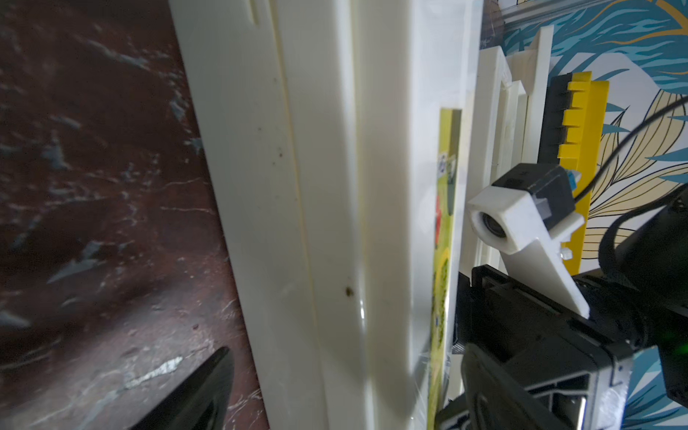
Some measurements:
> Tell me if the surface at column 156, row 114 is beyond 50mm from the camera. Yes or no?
yes
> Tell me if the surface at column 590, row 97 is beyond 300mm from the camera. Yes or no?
yes
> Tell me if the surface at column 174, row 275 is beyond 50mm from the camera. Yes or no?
yes
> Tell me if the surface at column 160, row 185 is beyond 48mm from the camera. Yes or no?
yes
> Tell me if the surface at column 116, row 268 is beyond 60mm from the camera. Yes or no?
yes
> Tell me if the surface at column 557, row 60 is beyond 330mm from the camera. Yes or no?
yes
